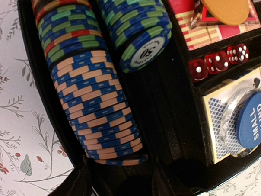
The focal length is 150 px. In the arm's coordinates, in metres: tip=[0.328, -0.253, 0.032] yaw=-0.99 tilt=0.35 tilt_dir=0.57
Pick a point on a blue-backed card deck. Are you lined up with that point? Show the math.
Blue-backed card deck: pixel (218, 118)
Going straight down, the gripper lands at: (122, 146)
Error right in the image ≈ 0.073 m
Error up in the image ≈ 0.030 m
Image right, in the arm's axes = (cos(yaw), sin(yaw)) = (cos(-0.99), sin(-0.99)) = (0.549, -0.836)
Image up, in the arm's axes = (-sin(yaw), cos(yaw)) = (0.836, 0.549)
Move = error right × image right + error up × image up = 0.073 × (0.549, -0.836) + 0.030 × (0.836, 0.549) = (0.065, -0.045) m
New position = tip + move = (0.328, -0.253) + (0.065, -0.045) = (0.393, -0.298) m
Length of the move = √(0.065² + (-0.045)²) = 0.079 m
Lined up (within 0.02 m)? 0.079 ≥ 0.02, so no
